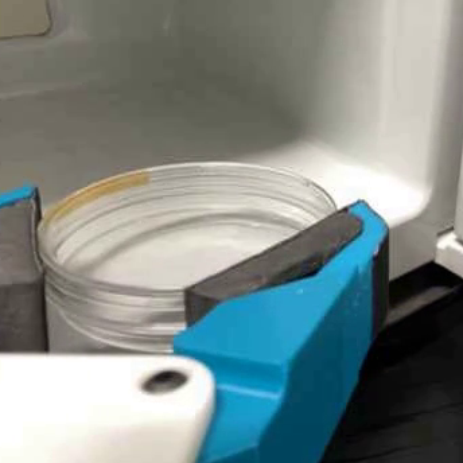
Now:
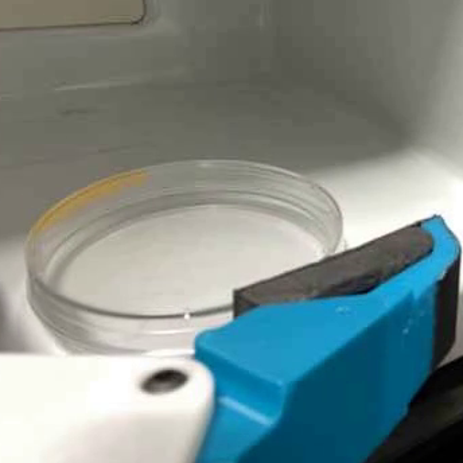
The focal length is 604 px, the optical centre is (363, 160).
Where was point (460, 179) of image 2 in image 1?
[343, 162]
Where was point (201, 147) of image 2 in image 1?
[112, 146]
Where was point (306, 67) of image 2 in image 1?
[210, 70]
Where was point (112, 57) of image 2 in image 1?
[23, 67]
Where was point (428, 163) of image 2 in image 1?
[317, 150]
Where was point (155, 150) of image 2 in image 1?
[68, 151]
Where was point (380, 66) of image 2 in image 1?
[273, 67]
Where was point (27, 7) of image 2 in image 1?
out of view
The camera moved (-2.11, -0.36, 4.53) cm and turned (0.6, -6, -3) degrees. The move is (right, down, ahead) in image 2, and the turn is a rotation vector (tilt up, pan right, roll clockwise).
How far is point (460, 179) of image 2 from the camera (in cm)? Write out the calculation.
Same point in image 1: (343, 162)
Lens distortion: small
Without the rotation = (343, 162) rotated by (-0.6, 6, 3) degrees = (406, 169)
Disparity in x = 406 - 460 = -54 px
Pixels from centre = 406 - 363 = 43 px
Depth = (focal length · move right - pixels from centre · move ahead) / disparity = (604 · (-2.11) - 43 · 4.53) / (-54) = (-1274.44 - 194.79) / (-54) = -1469.23 / (-54) = 27.2 cm
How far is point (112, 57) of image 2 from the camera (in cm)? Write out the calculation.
Same point in image 1: (23, 67)
Lens distortion: small
Without the rotation = (23, 67) rotated by (-0.6, 6, 3) degrees = (107, 63)
Disparity in y = 63 - 57 = 6 px, too small to triangulate
Depth by eye ≈ 37.1 cm
